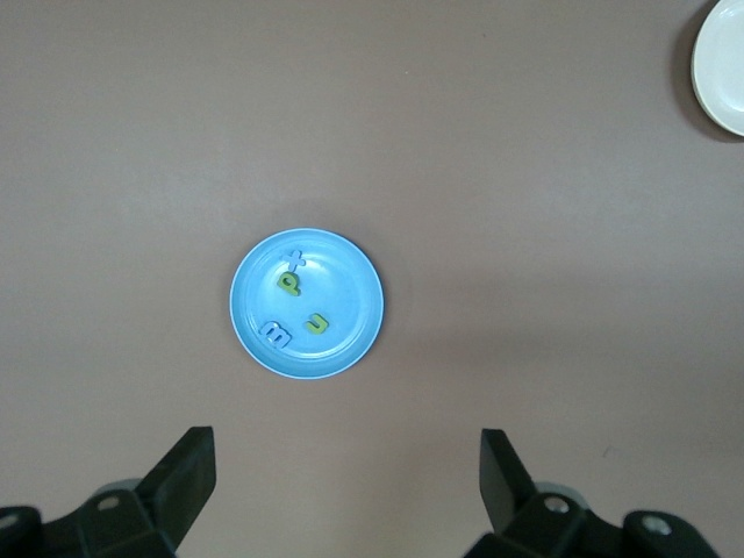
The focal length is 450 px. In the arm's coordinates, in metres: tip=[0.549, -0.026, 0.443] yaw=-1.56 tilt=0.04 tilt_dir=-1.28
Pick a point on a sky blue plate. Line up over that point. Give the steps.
Sky blue plate: pixel (306, 293)
Spot straight below the gripper: (356, 305)
Gap right in the image ~ -0.067 m
Gap up in the image ~ 0.017 m
Image right, in the arm's axes = (cos(yaw), sin(yaw)) = (cos(-1.56), sin(-1.56)) = (0.011, -1.000)
Image up, in the arm's axes = (-sin(yaw), cos(yaw)) = (1.000, 0.011)
Move = gap right * image right + gap up * image up = -0.067 * (0.011, -1.000) + 0.017 * (1.000, 0.011) = (0.016, 0.067) m
New position = tip + move = (0.549, -0.026) + (0.016, 0.067) = (0.565, 0.041) m
Length of the move = sqrt(0.016**2 + 0.067**2) = 0.069 m
Lined up to begin with (within 0.02 m)? 0.069 >= 0.02, so no
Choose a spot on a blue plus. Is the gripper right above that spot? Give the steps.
Blue plus: pixel (295, 260)
Spot straight below the gripper: (356, 305)
Gap right in the image ~ -0.079 m
Gap up in the image ~ 0.060 m
Image right, in the arm's axes = (cos(yaw), sin(yaw)) = (cos(-1.56), sin(-1.56)) = (0.011, -1.000)
Image up, in the arm's axes = (-sin(yaw), cos(yaw)) = (1.000, 0.011)
Move = gap right * image right + gap up * image up = -0.079 * (0.011, -1.000) + 0.060 * (1.000, 0.011) = (0.059, 0.080) m
New position = tip + move = (0.549, -0.026) + (0.059, 0.080) = (0.608, 0.054) m
Length of the move = sqrt(0.059**2 + 0.080**2) = 0.099 m
Lined up (within 0.02 m)? 0.099 >= 0.02, so no
